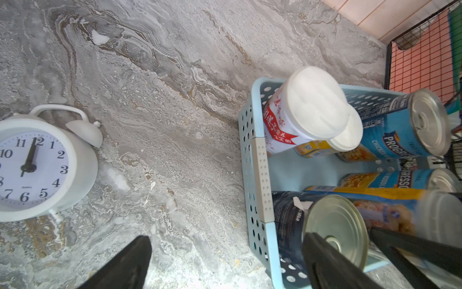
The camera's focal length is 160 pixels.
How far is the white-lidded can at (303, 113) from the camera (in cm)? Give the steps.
Actual size ≈ 5.7 cm
Opposite edges: (293, 73), (311, 140)
Size in the image = √((311 - 293)² + (140 - 73)²) = 69 px
Depth = focal length · actual size / size in the image = 160 · 5.7 / 69 = 13.2 cm
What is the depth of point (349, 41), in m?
0.371
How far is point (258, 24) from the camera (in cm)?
30.0
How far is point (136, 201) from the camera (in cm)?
19.6
